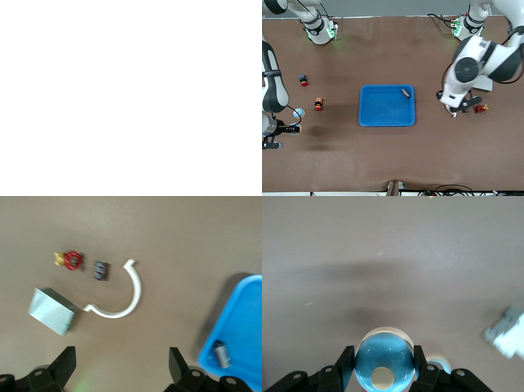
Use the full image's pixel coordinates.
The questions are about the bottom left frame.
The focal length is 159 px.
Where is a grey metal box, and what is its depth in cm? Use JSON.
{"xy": [51, 311], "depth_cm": 46.6}
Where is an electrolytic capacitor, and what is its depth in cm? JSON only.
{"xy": [222, 353], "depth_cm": 38.0}
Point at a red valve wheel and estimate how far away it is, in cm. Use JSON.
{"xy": [72, 259], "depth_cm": 40.9}
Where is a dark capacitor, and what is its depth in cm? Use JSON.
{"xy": [101, 270], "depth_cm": 40.5}
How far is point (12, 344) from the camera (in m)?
0.604
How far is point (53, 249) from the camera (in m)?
0.452
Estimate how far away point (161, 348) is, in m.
0.454
